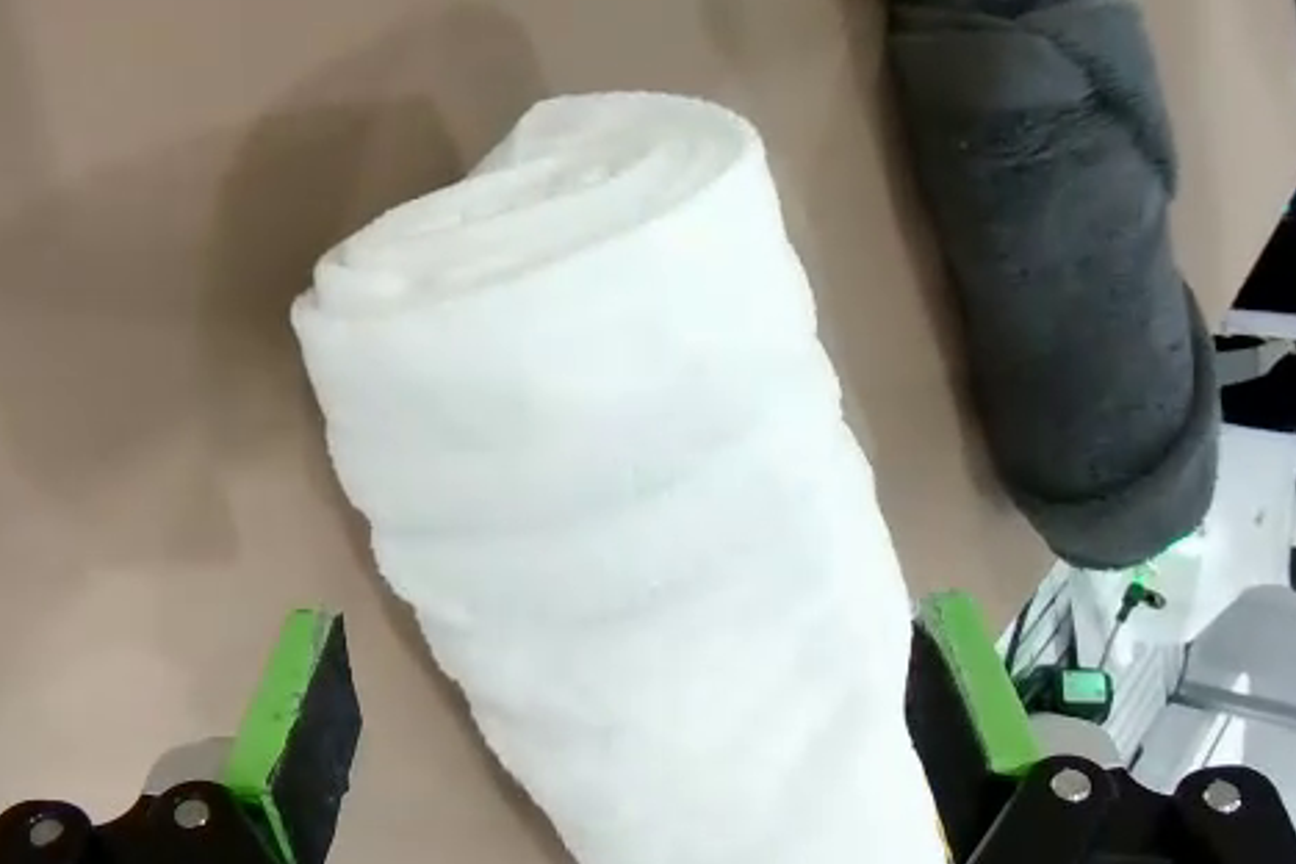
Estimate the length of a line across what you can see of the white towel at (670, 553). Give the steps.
Real span ≈ 8.7 cm
Endpoints: (421, 636), (873, 487)
Apparent span = √((873 − 421)² + (636 − 487)²) = 476 px
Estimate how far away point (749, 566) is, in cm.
15.8
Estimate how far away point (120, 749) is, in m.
0.163
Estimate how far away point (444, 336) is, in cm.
13.9
